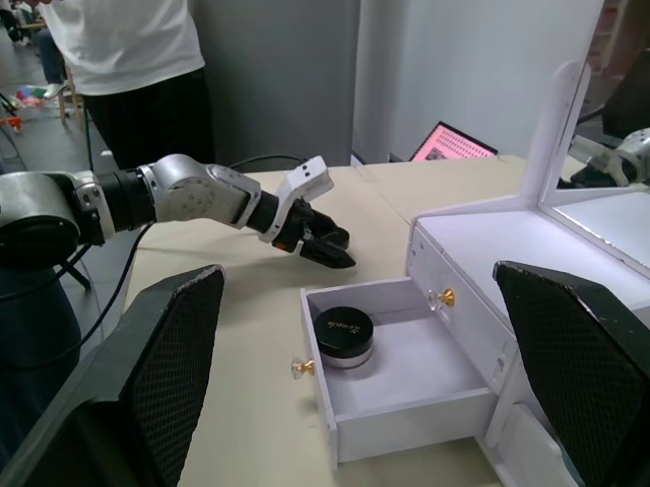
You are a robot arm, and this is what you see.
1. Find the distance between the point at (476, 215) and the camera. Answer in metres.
around 0.350 m
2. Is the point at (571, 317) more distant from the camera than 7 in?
no
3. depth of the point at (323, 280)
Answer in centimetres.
around 45.4 cm
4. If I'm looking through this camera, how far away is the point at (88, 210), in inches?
around 13.6 in
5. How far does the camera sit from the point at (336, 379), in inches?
around 13.0 in
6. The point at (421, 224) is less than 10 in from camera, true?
no
